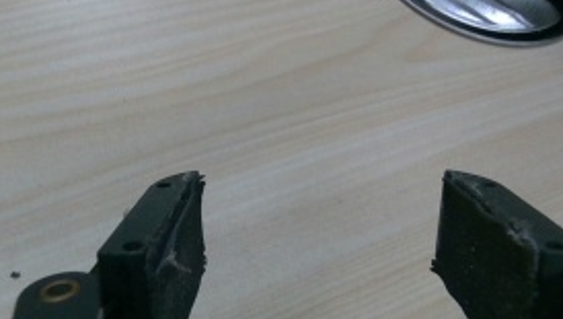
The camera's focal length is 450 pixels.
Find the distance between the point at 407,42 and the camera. 232 mm.
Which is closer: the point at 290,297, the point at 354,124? The point at 290,297.
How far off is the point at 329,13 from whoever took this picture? 232 mm.
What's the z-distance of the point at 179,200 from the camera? 89 mm.
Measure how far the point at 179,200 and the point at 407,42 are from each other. 180 mm.
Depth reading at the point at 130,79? 194 mm.
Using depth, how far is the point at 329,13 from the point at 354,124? 67 mm.
